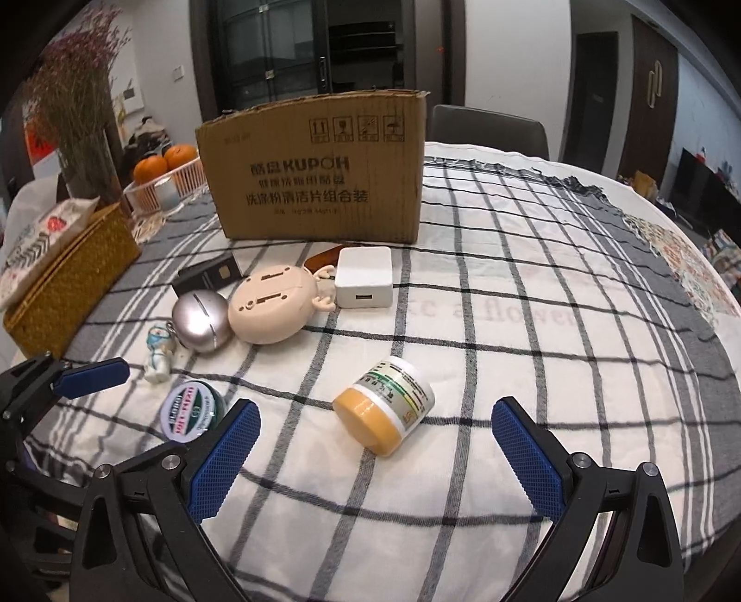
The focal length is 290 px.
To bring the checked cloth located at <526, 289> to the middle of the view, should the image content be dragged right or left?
Left
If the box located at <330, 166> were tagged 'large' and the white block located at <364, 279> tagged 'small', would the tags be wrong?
No
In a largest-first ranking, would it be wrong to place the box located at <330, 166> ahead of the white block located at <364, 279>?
No
